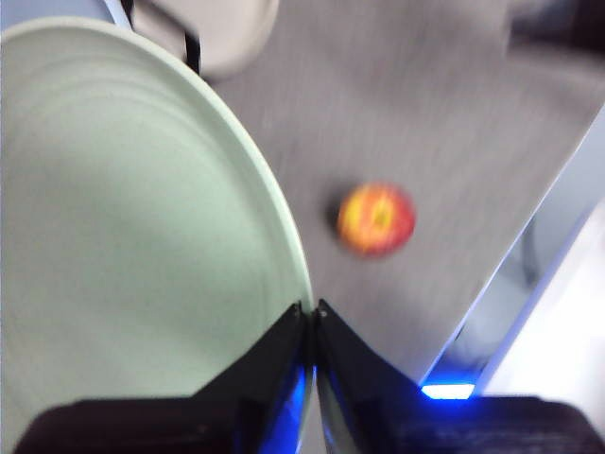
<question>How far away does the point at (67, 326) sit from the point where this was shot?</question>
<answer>~7 inches.</answer>
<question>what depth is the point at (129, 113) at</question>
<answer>~6 inches.</answer>
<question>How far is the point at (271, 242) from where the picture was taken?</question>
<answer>~6 inches.</answer>
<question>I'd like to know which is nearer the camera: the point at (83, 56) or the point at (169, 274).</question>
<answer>The point at (83, 56).</answer>
